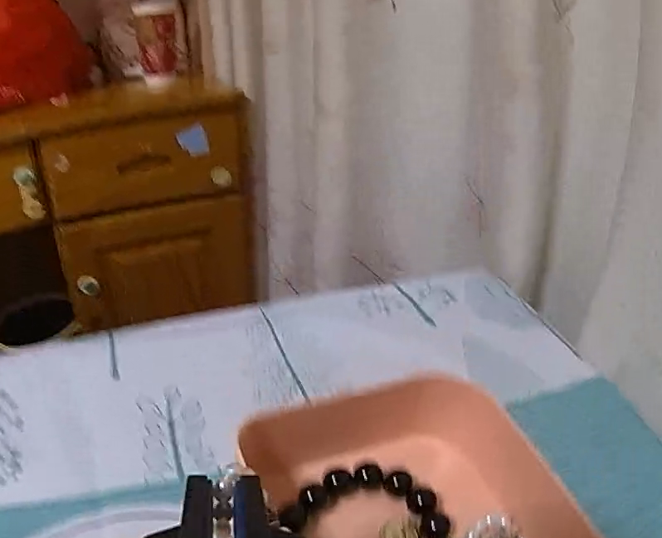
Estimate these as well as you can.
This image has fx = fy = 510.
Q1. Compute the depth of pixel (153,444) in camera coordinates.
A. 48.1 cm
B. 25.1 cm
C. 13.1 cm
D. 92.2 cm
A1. B

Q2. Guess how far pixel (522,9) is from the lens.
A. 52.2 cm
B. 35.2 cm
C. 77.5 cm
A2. B

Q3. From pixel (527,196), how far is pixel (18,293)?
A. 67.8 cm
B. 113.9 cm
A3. B

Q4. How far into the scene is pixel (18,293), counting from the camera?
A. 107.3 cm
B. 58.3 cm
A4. A

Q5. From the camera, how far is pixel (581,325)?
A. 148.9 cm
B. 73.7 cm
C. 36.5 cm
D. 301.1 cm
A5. C

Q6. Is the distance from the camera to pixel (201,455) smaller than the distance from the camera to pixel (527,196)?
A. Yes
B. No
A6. A

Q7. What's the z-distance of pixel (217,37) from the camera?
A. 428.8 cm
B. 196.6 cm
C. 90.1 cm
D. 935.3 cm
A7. C

